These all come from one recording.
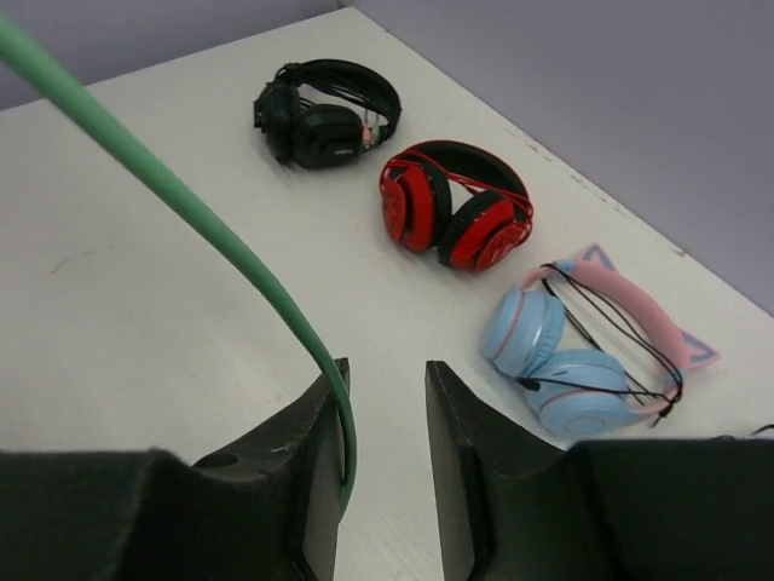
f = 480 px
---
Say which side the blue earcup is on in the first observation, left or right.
right
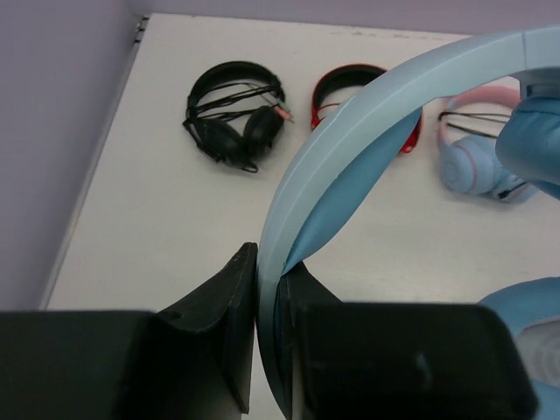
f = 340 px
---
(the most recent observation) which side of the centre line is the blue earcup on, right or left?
right
